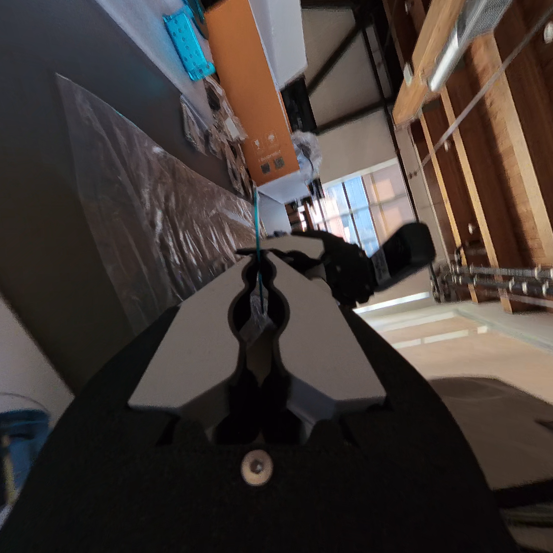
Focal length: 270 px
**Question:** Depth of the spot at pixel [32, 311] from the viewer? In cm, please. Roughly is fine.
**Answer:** 9 cm.

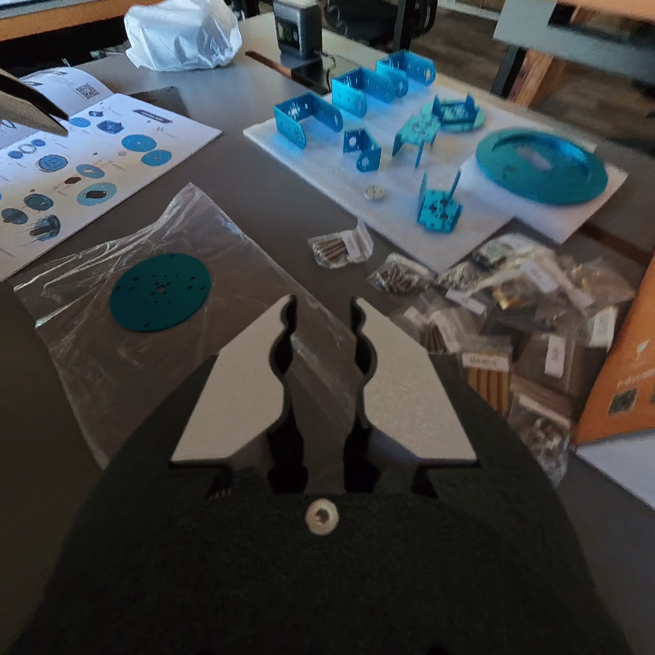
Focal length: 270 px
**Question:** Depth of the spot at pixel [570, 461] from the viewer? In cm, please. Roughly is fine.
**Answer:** 16 cm.

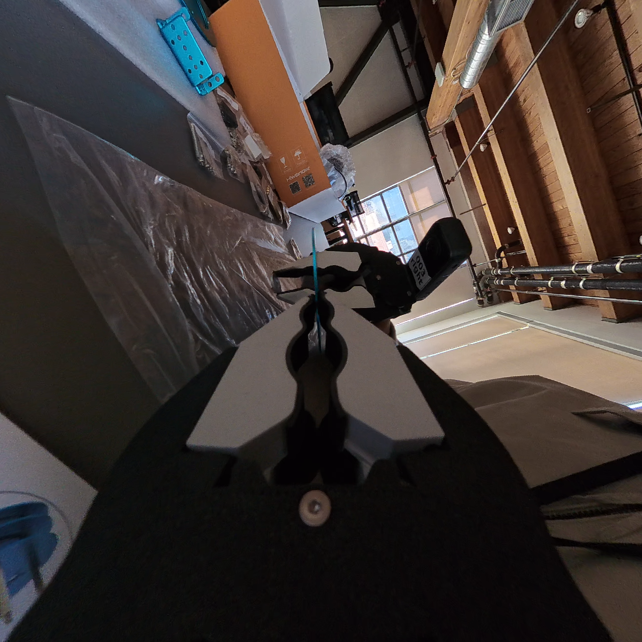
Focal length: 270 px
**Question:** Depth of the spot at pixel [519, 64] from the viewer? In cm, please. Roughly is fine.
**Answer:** 342 cm.

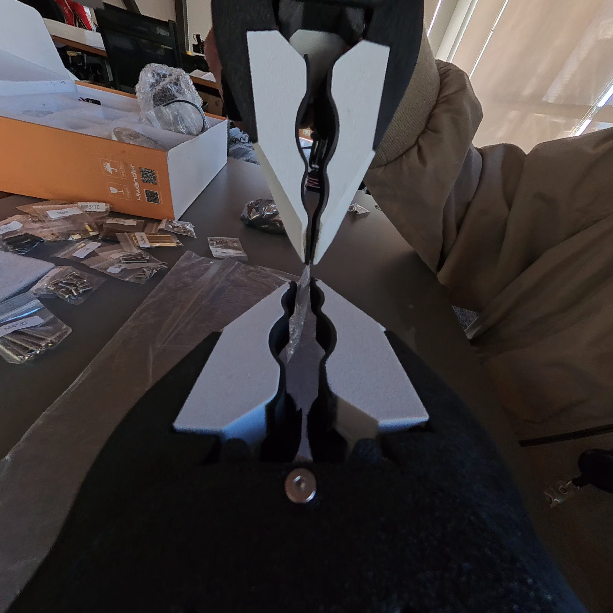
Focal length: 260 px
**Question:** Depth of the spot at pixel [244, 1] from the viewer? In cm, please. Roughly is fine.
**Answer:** 11 cm.

